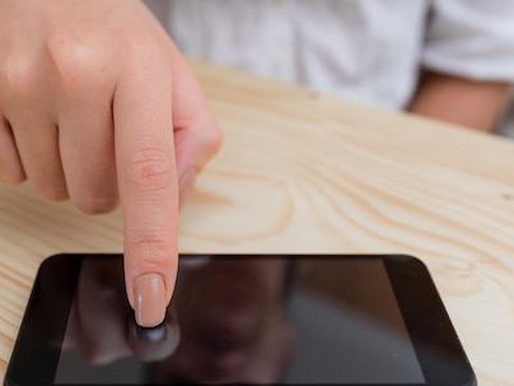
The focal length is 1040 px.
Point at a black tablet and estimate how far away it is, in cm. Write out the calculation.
Pixel: (242, 335)
Edges: (17, 339), (456, 335)
Apparent span = sqrt((456 - 17)^2 + (339 - 335)^2) = 439 px
Real span: about 14.3 cm
Distance from the camera = focal length * real span / apparent span = 1040 * 14.3 / 439 = 33.9 cm
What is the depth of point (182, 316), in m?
0.35
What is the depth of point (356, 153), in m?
0.46
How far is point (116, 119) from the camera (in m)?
0.36
